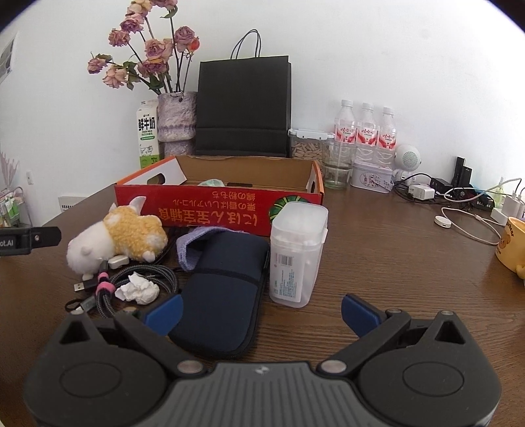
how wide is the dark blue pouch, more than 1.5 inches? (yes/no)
Yes.
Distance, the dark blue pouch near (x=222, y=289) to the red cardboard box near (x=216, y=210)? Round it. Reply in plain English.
6 inches
